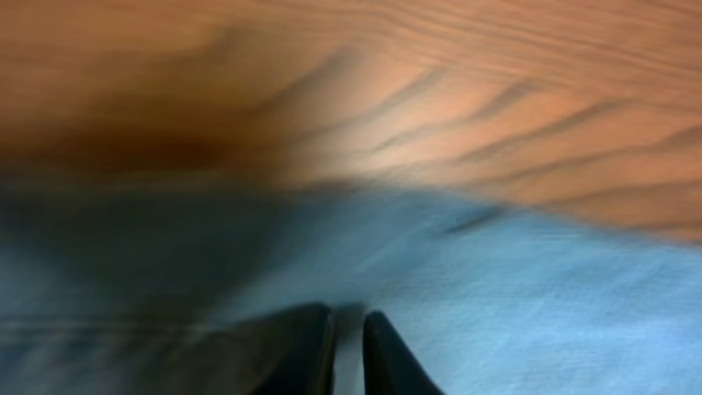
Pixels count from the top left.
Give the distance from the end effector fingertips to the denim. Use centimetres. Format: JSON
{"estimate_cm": 7.4}
